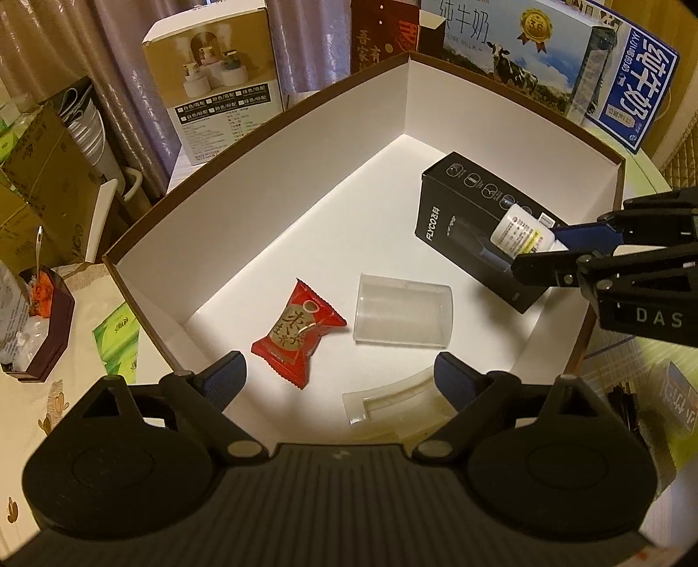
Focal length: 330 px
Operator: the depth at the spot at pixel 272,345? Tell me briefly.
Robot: Around 0.228 m.
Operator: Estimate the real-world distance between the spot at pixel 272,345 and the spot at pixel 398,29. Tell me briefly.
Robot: ~0.341 m
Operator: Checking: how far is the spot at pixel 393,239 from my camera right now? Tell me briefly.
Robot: Close to 0.294 m.
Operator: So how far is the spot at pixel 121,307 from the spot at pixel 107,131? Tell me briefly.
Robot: Estimated: 0.961 m.
